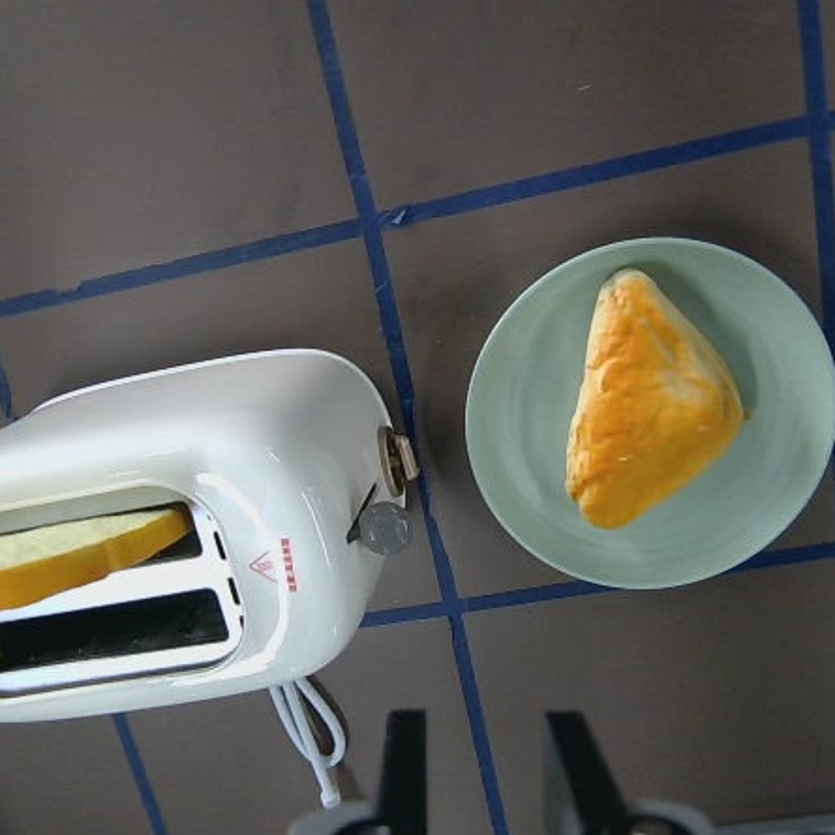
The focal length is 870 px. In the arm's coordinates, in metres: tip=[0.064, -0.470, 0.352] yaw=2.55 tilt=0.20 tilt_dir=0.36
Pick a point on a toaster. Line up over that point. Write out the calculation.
Toaster: at (259, 440)
Going straight down, the gripper lands at: (515, 395)
Error right in the image ≈ -0.105 m
Error up in the image ≈ 0.010 m, ignoring height (the point only appears below the landing spot because of the viewpoint)
Image right, in the arm's axes = (cos(yaw), sin(yaw)) = (cos(2.55), sin(2.55)) = (-0.830, 0.558)
Image up, in the arm's axes = (-sin(yaw), cos(yaw)) = (-0.558, -0.830)
Move = error right × image right + error up × image up = -0.105 × (-0.830, 0.558) + 0.010 × (-0.558, -0.830) = (0.082, -0.067) m
New position = tip + move = (0.064, -0.470) + (0.082, -0.067) = (0.146, -0.537) m
Distance to move = √(0.082² + (-0.067)²) = 0.106 m
Lined up already (within 0.02 m)? 0.106 ≥ 0.02, so no
